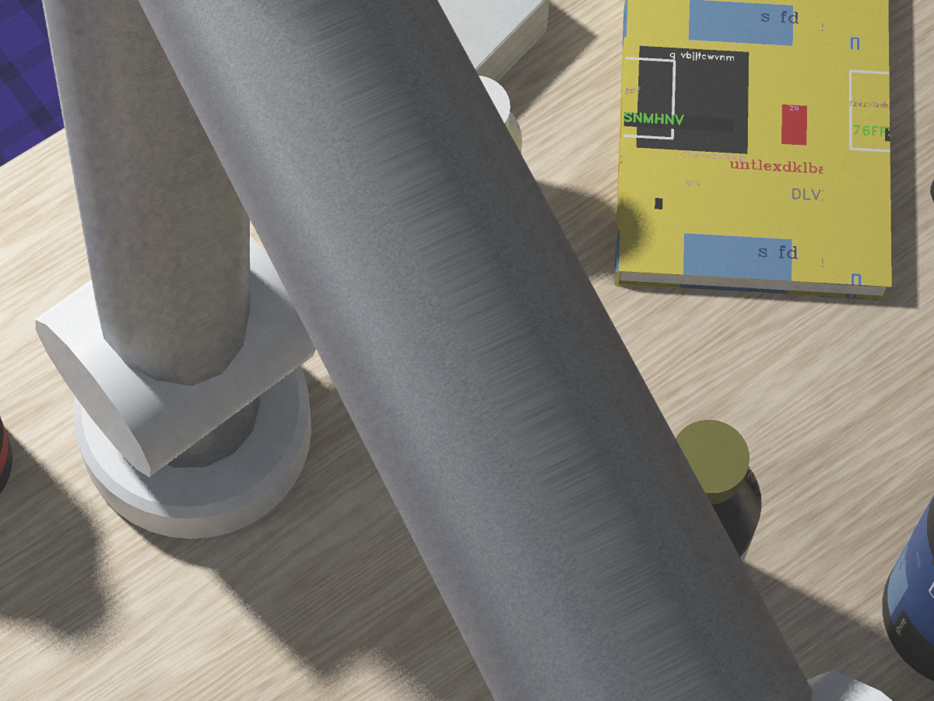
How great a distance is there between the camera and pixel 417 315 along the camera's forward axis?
531 mm

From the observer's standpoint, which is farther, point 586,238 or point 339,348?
point 586,238

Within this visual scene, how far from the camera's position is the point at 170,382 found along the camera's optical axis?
101.1 cm

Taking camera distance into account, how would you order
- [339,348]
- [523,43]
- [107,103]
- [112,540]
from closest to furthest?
1. [339,348]
2. [107,103]
3. [112,540]
4. [523,43]

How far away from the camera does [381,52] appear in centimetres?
54.5

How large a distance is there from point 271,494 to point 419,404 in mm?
595

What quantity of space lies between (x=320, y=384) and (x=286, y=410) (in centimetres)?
4.6

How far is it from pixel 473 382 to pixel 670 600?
0.060 meters

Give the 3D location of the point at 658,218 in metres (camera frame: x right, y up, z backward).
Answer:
(0.088, 0.061, -1.179)

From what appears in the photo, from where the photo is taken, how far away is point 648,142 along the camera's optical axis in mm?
1194

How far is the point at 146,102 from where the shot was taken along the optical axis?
0.759 m

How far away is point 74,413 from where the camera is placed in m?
1.119

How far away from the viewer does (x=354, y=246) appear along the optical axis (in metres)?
0.536

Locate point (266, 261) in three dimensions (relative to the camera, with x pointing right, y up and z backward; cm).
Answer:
(-8.0, 3.6, -102.4)

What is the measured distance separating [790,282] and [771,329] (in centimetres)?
2.3

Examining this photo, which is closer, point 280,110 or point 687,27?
point 280,110

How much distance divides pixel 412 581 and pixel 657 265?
0.605ft

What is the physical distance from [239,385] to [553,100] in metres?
0.267

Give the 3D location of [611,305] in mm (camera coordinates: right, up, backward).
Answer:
(67, 21, -1179)

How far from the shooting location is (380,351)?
0.535 meters

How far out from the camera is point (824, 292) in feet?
3.879

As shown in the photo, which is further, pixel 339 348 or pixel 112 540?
pixel 112 540

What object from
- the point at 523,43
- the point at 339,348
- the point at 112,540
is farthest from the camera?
the point at 523,43
